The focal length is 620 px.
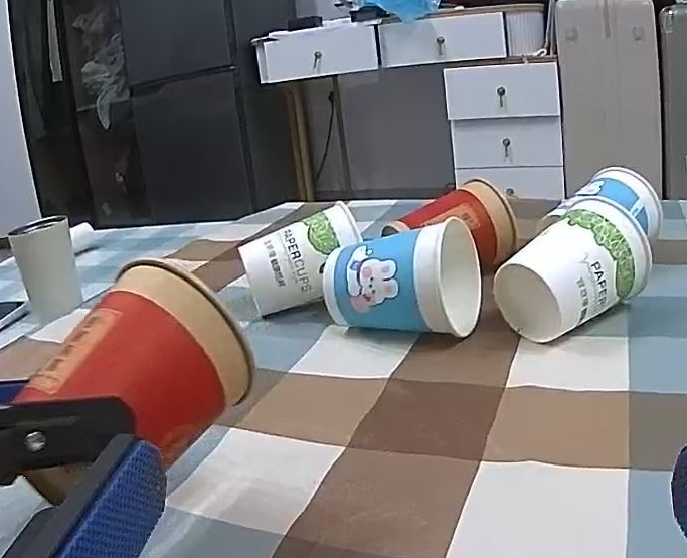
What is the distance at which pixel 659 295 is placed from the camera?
1.327 ft

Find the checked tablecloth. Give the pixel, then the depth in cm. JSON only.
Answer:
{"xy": [593, 486], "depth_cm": 23.6}

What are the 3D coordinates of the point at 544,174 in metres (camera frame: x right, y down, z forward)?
(0.621, -0.327, 1.830)

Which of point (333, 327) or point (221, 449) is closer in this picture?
point (221, 449)

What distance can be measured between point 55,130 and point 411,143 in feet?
6.002

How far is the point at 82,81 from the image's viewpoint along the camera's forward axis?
8.772 ft

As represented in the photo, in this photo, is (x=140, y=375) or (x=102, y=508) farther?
(x=140, y=375)

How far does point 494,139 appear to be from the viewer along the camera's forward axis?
1.859 m

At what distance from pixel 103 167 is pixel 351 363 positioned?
109.28 inches

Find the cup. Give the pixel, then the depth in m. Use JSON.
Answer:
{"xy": [149, 351], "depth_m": 0.189}

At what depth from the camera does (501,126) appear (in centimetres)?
183.1

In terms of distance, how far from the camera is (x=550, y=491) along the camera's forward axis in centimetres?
23.9

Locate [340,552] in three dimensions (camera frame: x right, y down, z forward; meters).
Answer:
(-0.003, 0.107, 0.225)

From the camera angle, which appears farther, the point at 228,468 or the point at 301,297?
the point at 301,297

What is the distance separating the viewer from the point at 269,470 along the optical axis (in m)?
0.282

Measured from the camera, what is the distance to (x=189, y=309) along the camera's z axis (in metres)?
0.202

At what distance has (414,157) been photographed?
2446 millimetres

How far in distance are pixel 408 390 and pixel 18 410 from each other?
0.754 feet

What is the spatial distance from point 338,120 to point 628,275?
2.289 metres
